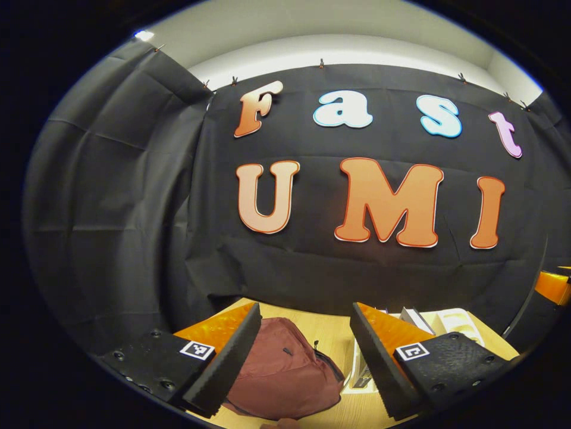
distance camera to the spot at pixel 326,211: 0.644m
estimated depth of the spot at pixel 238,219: 0.783m
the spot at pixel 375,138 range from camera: 0.563m
